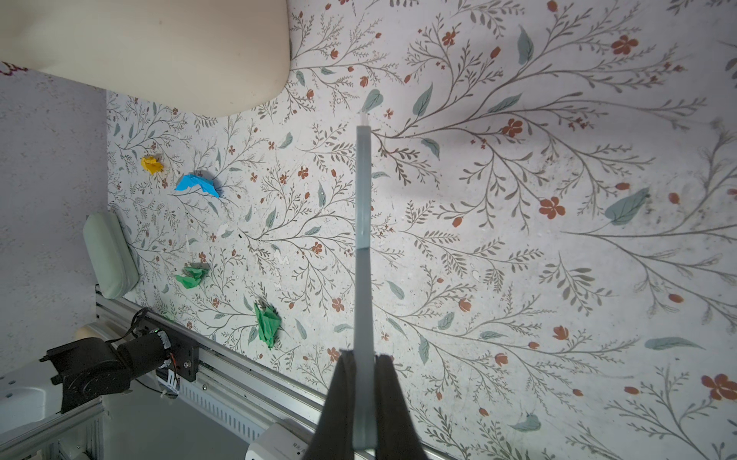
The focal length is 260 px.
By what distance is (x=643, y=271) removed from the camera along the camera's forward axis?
0.203 metres

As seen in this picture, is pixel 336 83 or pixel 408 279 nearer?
pixel 408 279

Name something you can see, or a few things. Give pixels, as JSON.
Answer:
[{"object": "pale plastic brush", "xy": [363, 199]}]

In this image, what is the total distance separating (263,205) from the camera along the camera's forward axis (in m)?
0.380

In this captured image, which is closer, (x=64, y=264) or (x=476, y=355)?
(x=476, y=355)

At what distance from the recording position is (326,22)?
318 mm

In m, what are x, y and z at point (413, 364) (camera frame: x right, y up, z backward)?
(0.053, -0.149, -0.290)

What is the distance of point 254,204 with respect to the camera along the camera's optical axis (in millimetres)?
387

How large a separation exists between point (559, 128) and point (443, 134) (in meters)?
0.098

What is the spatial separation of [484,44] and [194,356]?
1.984 ft

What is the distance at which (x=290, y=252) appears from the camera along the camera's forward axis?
36.2 cm

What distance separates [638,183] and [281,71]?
38.1 centimetres

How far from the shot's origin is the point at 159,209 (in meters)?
0.503

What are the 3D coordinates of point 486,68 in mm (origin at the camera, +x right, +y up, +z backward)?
(114, 139, -244)

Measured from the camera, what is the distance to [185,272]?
47.2 cm

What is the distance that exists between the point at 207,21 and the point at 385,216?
9.56 inches

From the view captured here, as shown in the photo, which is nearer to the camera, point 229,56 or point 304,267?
point 229,56

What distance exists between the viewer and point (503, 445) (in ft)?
0.834
